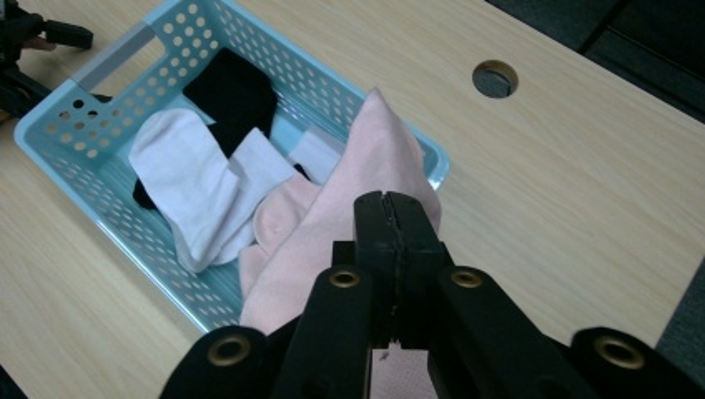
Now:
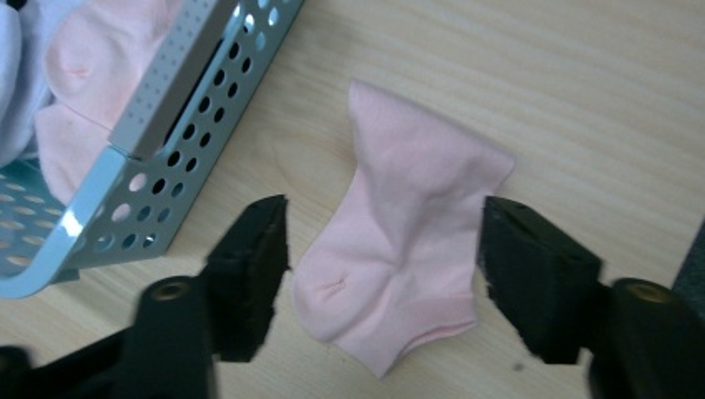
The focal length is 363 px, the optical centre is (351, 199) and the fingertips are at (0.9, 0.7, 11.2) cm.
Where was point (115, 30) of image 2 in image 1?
[297, 205]
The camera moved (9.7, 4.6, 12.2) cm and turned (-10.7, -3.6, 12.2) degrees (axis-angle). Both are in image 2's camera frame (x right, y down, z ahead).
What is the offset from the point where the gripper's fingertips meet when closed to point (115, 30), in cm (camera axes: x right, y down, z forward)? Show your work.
Same point in image 1: (297, 205)
Lens distortion: small
With the camera's turn undone = (297, 205) rotated by (10.7, 3.6, -12.2) degrees = (315, 146)
Disparity in x = 315 - 115 = 200 px
Pixels from centre = 315 - 351 = -36 px
Depth = (focal length · move right - pixels from centre · move ahead) / disparity = (363 · 9.7 - (-36) · 12.2) / 200 = (3521.1 - (-439.2)) / 200 = 3960.3 / 200 = 19.8 cm
Right of the camera ≈ -13.1 cm
Down from the camera ≈ -9.3 cm
Offset = (right, down, depth) - fingertips = (-13.1, -9.3, 19.8) - (0.9, 0.7, 11.2) = (-14.0, -10.0, 8.6) cm
Between the fingers? no
